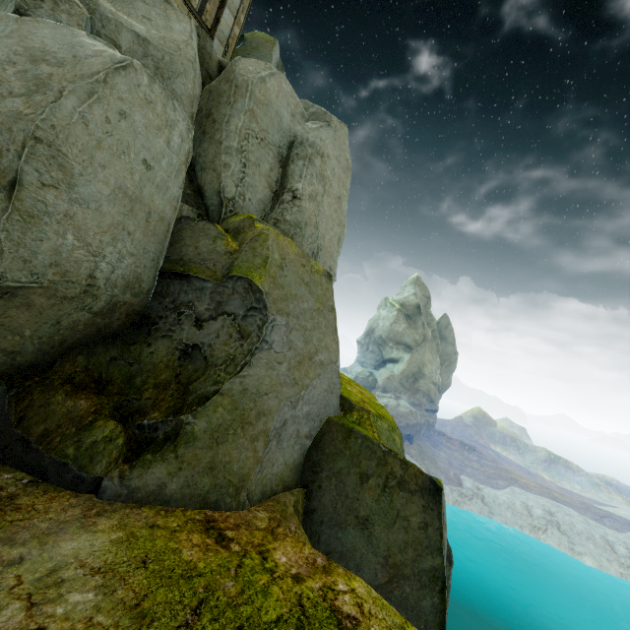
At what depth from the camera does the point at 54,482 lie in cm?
516

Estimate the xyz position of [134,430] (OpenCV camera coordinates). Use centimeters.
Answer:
(-345, 221, 602)

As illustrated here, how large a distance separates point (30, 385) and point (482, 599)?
37435 mm

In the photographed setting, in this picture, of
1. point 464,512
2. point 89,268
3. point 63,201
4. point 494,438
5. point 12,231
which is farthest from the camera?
point 494,438

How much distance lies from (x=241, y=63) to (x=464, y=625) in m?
41.2

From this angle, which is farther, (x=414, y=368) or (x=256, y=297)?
(x=414, y=368)

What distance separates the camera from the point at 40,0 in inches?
251

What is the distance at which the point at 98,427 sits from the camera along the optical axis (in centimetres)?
568

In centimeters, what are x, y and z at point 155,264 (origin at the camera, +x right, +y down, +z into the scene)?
(-369, -117, 726)

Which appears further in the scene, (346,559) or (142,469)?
(346,559)

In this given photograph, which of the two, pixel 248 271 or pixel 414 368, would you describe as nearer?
pixel 248 271

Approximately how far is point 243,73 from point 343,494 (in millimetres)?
13516

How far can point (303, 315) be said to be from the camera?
8.72 metres

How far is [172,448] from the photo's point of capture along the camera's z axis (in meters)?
5.85

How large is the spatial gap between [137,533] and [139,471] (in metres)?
1.06

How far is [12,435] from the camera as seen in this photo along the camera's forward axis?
17.5 feet

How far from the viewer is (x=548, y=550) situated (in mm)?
33531

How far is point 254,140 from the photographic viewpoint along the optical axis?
11.4 meters

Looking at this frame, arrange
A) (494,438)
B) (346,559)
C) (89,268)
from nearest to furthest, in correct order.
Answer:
(89,268), (346,559), (494,438)

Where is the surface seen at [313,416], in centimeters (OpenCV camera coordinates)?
(-4, 270, 834)

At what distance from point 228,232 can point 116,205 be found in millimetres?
3587

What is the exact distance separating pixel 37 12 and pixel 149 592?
1033 centimetres

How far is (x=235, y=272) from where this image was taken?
784cm
